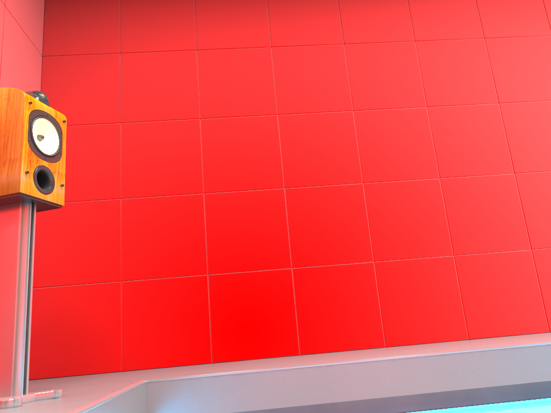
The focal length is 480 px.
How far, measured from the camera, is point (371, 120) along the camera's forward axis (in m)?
3.13

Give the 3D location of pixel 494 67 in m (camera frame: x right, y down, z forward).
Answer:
(1.51, -0.96, 3.29)

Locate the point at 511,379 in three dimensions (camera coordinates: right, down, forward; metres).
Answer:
(0.98, 0.72, 1.98)

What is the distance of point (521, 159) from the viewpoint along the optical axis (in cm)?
312

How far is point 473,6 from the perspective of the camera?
341 centimetres

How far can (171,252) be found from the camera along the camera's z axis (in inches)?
111

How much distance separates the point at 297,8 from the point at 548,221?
2.17 meters

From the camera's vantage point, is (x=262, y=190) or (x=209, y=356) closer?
(x=209, y=356)

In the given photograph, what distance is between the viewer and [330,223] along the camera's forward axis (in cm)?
293

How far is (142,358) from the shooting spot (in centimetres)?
267

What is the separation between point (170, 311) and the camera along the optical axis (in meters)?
2.74

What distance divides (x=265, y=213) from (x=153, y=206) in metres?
0.68

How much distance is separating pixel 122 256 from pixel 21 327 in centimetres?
131

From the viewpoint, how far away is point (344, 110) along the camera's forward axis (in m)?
3.14

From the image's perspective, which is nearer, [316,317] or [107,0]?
[316,317]

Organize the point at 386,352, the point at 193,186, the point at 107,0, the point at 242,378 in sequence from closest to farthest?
the point at 242,378
the point at 386,352
the point at 193,186
the point at 107,0

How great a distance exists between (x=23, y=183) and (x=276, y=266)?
1599mm

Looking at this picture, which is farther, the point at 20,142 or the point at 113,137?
the point at 113,137

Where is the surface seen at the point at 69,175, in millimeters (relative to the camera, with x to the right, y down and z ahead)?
(-1260, -189, 2914)

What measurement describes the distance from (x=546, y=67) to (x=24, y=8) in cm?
343

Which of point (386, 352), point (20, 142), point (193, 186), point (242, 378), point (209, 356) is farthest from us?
point (193, 186)

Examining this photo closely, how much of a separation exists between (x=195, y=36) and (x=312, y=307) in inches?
76.6

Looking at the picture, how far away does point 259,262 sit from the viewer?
2.85 meters
